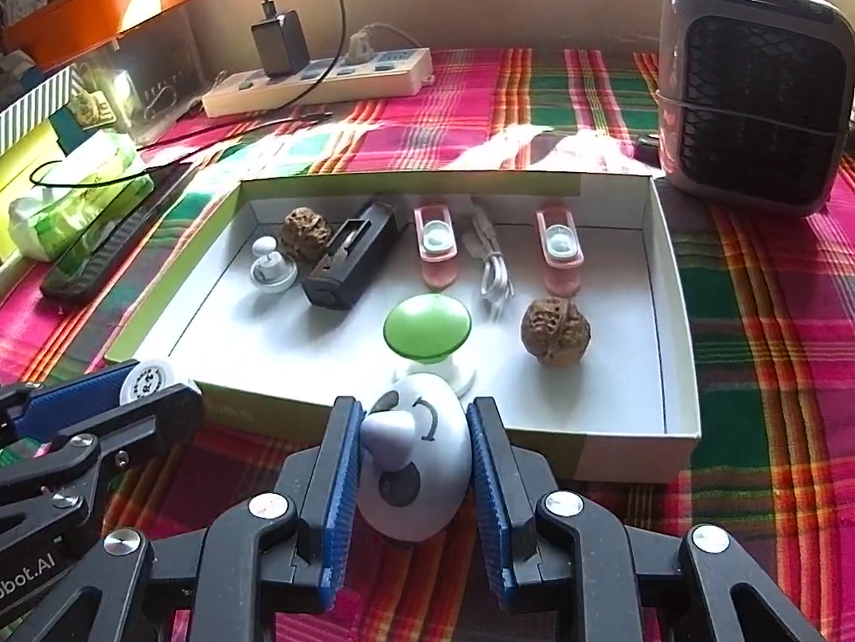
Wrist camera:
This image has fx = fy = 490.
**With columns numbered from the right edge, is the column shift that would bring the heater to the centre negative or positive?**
positive

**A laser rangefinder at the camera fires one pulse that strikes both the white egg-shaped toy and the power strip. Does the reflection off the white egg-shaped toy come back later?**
no

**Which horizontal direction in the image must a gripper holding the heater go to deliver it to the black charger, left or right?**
left

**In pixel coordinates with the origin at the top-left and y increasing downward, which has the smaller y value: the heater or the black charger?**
the heater

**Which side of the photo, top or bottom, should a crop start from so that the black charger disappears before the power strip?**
bottom

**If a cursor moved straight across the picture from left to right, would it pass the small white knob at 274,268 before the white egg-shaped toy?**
yes

